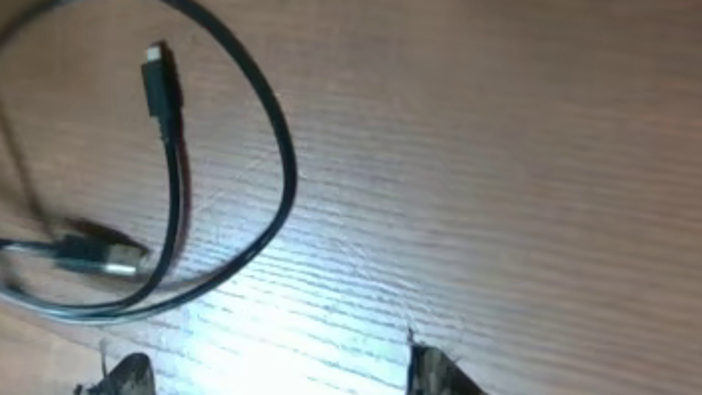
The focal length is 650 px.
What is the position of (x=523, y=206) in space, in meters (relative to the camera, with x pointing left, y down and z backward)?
(-0.061, 0.003, -0.243)

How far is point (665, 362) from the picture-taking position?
0.807ft

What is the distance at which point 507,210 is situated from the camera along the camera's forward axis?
0.801 feet

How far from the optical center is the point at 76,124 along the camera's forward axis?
0.26m

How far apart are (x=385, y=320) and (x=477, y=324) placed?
3.4 cm

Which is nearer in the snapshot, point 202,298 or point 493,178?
point 493,178

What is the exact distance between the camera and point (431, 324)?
25.4cm

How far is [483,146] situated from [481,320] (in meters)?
0.07

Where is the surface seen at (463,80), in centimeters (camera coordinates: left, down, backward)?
(-3.9, -4.2, -23.8)

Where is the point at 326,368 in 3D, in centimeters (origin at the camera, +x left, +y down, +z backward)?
(1.1, 6.9, -26.3)

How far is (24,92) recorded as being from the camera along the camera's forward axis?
260mm

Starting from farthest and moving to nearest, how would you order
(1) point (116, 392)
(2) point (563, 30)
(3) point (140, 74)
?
(3) point (140, 74), (2) point (563, 30), (1) point (116, 392)

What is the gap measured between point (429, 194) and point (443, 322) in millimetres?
50

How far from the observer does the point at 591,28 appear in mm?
230

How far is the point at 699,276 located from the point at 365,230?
11.6 centimetres

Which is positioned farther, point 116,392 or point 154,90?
point 154,90

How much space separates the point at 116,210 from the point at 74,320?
5.5 centimetres

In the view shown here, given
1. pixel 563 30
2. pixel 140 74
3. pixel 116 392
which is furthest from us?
pixel 140 74

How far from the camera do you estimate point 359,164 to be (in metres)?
0.25

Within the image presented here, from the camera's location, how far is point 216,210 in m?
0.26

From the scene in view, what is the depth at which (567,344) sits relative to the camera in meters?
0.25
